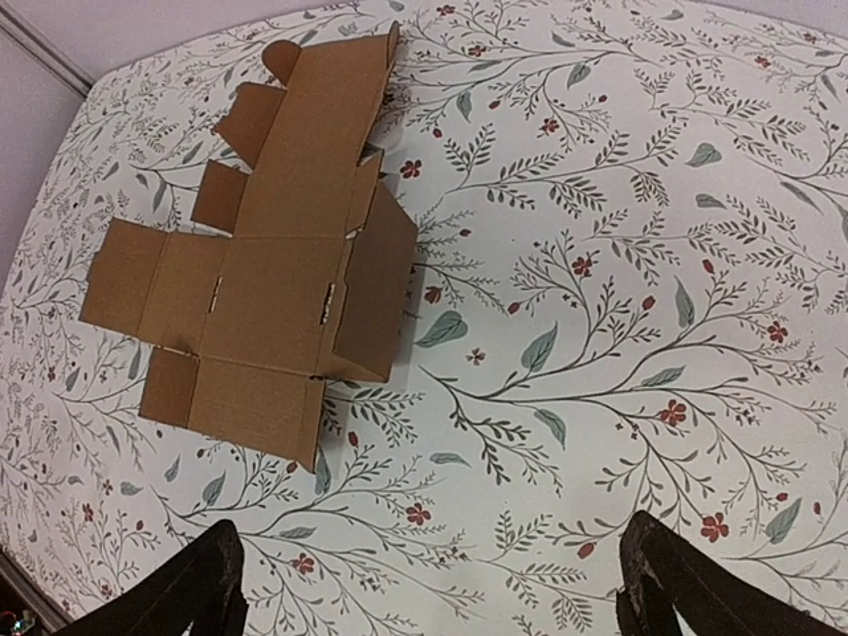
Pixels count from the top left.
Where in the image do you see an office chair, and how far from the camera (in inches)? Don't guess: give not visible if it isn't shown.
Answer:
not visible
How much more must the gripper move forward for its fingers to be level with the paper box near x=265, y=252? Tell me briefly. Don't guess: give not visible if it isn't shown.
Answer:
10.2 inches along the approach axis.
